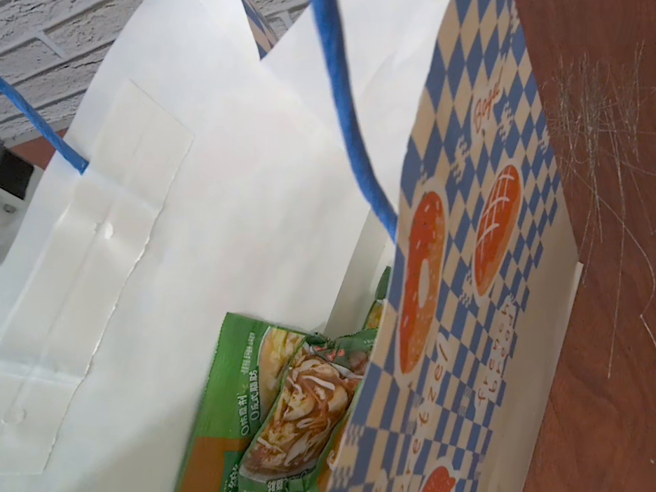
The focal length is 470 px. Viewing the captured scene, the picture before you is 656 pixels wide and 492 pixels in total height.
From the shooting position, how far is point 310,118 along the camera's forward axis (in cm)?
24.4

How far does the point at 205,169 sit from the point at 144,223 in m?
0.037

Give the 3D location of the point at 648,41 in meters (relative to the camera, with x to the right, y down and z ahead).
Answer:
(0.247, -0.145, 0.377)

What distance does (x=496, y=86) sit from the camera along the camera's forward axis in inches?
5.91

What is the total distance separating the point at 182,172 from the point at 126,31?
5.6cm

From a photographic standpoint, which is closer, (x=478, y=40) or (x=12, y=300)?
(x=478, y=40)

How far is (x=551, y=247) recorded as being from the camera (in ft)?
0.846

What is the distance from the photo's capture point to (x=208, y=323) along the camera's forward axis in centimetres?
24.7

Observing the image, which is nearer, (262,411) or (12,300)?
(12,300)

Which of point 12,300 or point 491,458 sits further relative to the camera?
point 491,458

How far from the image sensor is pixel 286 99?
0.761 feet

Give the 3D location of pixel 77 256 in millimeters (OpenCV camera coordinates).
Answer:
(-103, 5, 194)

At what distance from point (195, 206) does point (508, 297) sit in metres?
0.149

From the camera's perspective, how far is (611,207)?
342 millimetres

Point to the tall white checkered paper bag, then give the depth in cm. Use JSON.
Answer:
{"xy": [108, 376], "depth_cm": 21.5}

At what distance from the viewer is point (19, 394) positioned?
0.186 m

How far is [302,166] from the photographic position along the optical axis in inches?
10.17

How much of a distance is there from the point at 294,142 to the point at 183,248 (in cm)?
7.6
